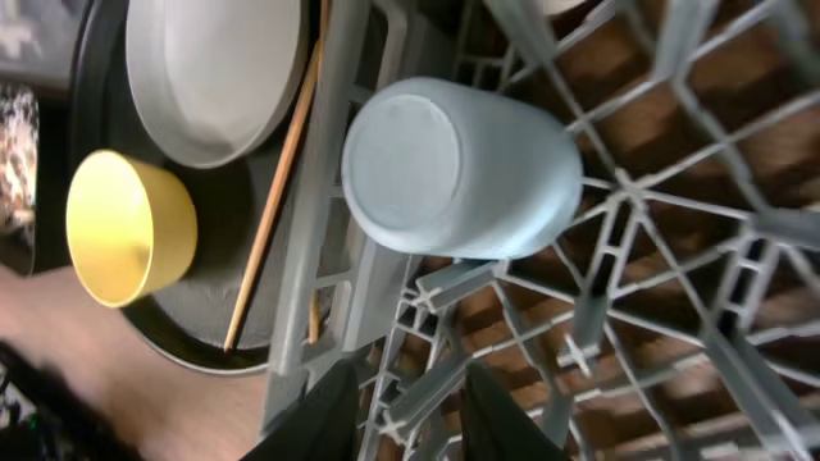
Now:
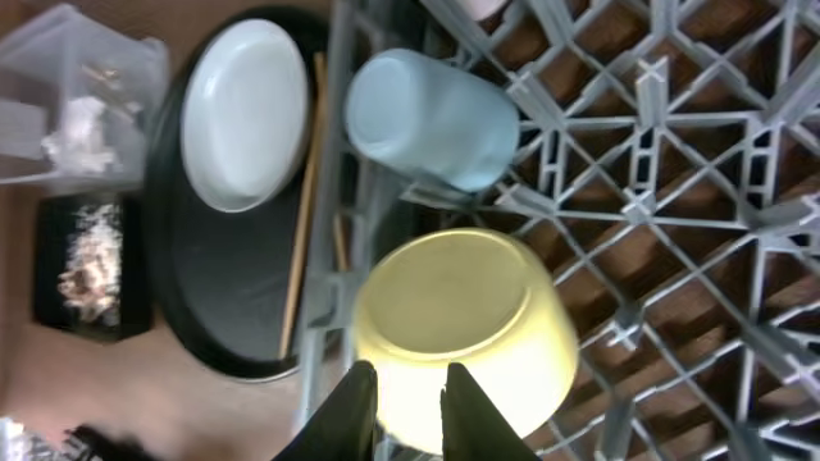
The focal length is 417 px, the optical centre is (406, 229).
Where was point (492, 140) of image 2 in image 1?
[551, 209]
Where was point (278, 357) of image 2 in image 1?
[223, 346]
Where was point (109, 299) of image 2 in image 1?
[28, 214]
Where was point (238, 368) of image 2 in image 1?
[177, 343]
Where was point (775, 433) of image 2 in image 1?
out of view
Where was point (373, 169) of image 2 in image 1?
hidden
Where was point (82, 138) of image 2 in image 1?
out of view
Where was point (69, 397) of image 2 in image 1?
out of view
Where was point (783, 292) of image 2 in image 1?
out of view
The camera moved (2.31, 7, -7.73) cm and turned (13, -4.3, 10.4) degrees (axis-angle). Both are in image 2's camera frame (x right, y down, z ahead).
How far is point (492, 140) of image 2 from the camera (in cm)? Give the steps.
Match in image 1: (551, 209)
Lens distortion: small
With the camera's turn undone = (551, 209) rotated by (-13, 4.3, -10.4) degrees = (591, 275)
Parallax in y = 275 − 140 = 135 px
Pixels from centre = 275 − 229 = 46 px
Depth = (focal length × move down − pixels from centre × move ahead) ÷ parallax = (417 × 7 − 46 × (-7.73)) ÷ 135 = (2919 − (-355.58)) ÷ 135 = 3274.58 ÷ 135 = 24.3 cm
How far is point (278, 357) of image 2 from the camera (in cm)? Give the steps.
Match in image 1: (223, 346)
Lens distortion: small
With the camera's turn undone = (223, 346) rotated by (-13, 4.3, -10.4) degrees = (277, 483)
Parallax in y = 483 − 357 = 126 px
Pixels from centre = 483 − 229 = 254 px
Depth = (focal length × move down − pixels from centre × move ahead) ÷ parallax = (417 × 7 − 254 × (-7.73)) ÷ 126 = (2919 − (-1963.42)) ÷ 126 = 4882.42 ÷ 126 = 38.7 cm
